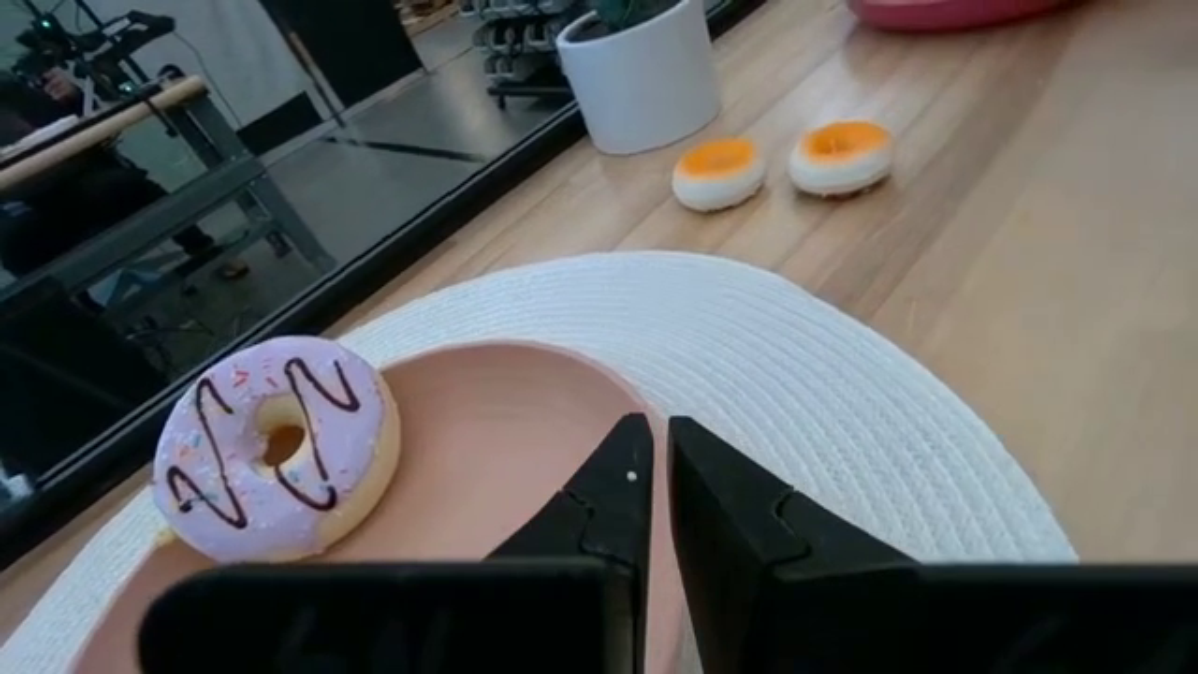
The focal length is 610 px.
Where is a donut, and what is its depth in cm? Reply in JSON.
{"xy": [276, 457], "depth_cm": 21.9}
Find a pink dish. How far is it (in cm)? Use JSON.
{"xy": [500, 437], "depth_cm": 23.1}
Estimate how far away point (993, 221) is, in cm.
24.1
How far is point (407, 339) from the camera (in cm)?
31.3
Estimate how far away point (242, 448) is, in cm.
21.3
